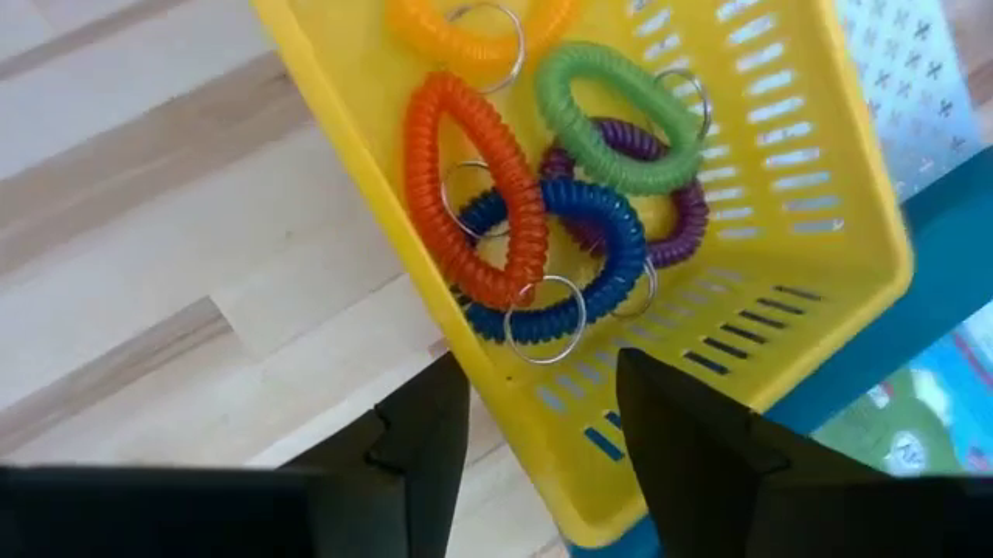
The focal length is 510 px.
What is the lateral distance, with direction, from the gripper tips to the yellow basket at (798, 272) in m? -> Right: 0.081 m
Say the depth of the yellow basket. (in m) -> 0.152 m
